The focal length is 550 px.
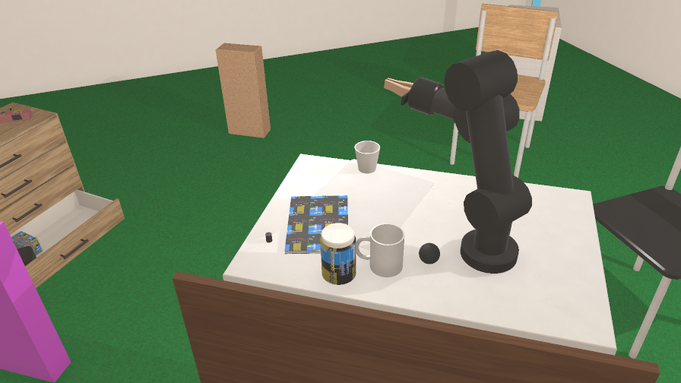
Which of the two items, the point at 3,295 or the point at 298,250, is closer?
the point at 298,250

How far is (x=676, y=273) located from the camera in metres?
1.869

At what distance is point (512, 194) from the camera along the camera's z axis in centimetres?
121.2

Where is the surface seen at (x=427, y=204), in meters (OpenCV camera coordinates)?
(0.242, 0.037, 1.518)

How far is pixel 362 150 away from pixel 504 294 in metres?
0.639

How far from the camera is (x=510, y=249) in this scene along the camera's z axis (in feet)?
4.288

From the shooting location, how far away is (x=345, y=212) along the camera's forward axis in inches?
58.33

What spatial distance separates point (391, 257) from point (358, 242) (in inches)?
3.35

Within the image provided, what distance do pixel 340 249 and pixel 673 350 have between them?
5.605ft

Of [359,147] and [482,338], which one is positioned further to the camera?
[359,147]

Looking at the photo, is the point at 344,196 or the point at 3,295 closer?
the point at 344,196

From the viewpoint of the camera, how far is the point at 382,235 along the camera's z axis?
1313mm

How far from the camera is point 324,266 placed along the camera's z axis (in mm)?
1249

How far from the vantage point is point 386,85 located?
4.683ft

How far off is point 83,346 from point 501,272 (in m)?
1.779

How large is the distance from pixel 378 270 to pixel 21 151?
6.136 feet

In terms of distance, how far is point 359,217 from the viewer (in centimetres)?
147.7

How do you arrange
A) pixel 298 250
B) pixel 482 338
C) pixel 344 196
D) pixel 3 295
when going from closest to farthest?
pixel 482 338 < pixel 298 250 < pixel 344 196 < pixel 3 295

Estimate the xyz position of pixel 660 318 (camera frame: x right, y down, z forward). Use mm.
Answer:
(1347, 534, 2301)

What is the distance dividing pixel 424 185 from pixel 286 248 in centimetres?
47.0

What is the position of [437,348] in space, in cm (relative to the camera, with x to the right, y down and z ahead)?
(17.9, 28.9, 100.5)

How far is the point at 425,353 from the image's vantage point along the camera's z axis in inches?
40.27

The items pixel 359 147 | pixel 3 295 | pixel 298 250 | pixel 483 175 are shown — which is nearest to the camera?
pixel 483 175
